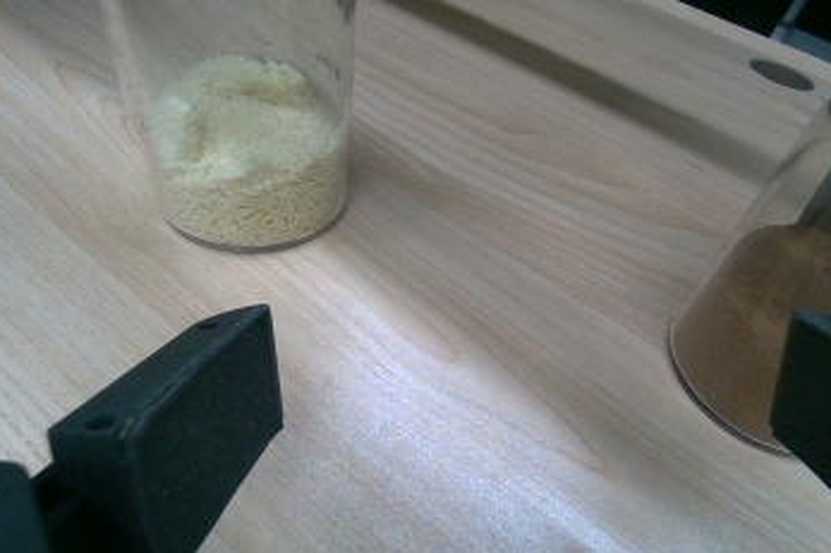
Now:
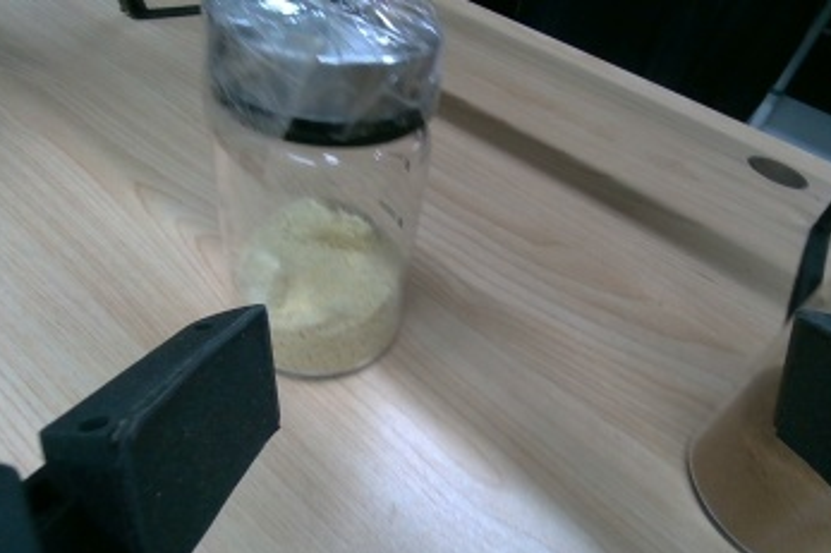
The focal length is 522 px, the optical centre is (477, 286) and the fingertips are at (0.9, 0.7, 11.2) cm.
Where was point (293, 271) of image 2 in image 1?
[212, 124]
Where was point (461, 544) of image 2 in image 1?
[403, 416]
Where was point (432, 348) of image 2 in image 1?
[384, 225]
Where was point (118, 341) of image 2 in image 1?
[19, 211]
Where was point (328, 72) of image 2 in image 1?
out of view
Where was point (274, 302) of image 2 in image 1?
[189, 156]
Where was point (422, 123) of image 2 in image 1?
out of view
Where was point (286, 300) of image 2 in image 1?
[203, 154]
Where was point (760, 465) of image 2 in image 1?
[746, 327]
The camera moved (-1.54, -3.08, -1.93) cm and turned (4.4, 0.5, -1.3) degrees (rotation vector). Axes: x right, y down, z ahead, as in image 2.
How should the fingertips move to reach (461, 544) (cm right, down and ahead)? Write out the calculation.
Same point in image 1: (403, 416)
Lens distortion: small
With the camera's turn undone = (403, 416) rotated by (-4.4, -0.5, 1.3) degrees = (393, 458)
Parallax in y = 458 - 544 = -86 px
Pixels from centre = 458 - 286 = 172 px
Depth = (focal length * move down - pixels from centre * move ahead) / parallax = (522 * (-3.08) - 172 * (-1.93)) / (-86) = (-1607.76 - (-331.96)) / (-86) = -1275.8 / (-86) = 14.8 cm
Right of the camera = (x - centre x) * depth / focal length = (461 - 477) * 14.8 / 522 = -0.5 cm
Down from the camera = (y - centre y) * depth / focal length = (544 - 286) * 14.8 / 522 = 7.3 cm
Offset = (right, down, depth) - fingertips = (-0.5, 7.3, 14.8) - (0.9, 0.7, 11.2) = (-1.4, 6.6, 3.6) cm
Between the fingers? no
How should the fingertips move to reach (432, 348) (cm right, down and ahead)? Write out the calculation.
Same point in image 1: (384, 225)
Lens distortion: small
With the camera's turn undone = (384, 225) rotated by (-4.4, -0.5, 1.3) degrees = (381, 263)
Parallax in y = 263 - 348 = -85 px
Pixels from centre = 263 - 286 = -23 px
Depth = (focal length * move down - pixels from centre * move ahead) / parallax = (522 * (-3.08) - (-23) * (-1.93)) / (-85) = (-1607.76 - 44.39) / (-85) = -1652.15 / (-85) = 19.4 cm
Right of the camera = (x - centre x) * depth / focal length = (432 - 477) * 19.4 / 522 = -1.7 cm
Down from the camera = (y - centre y) * depth / focal length = (348 - 286) * 19.4 / 522 = 2.3 cm
Offset = (right, down, depth) - fingertips = (-1.7, 2.3, 19.4) - (0.9, 0.7, 11.2) = (-2.6, 1.6, 8.2) cm
Between the fingers? no
